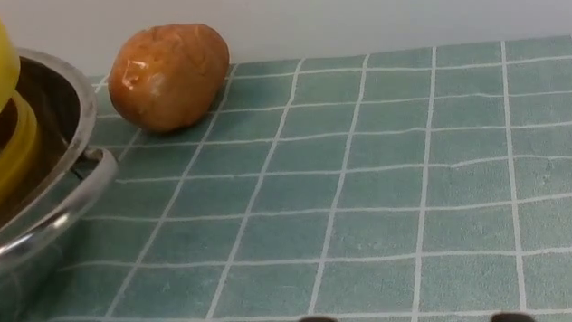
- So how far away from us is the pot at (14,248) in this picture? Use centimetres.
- 33.1 cm
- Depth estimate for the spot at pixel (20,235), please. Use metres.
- 0.337 m
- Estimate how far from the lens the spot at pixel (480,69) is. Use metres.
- 0.507 m
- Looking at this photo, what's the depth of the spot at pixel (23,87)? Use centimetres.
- 46.8 cm
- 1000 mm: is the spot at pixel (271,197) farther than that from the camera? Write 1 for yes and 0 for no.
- 0
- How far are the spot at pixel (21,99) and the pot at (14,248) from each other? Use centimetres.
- 12.3 cm
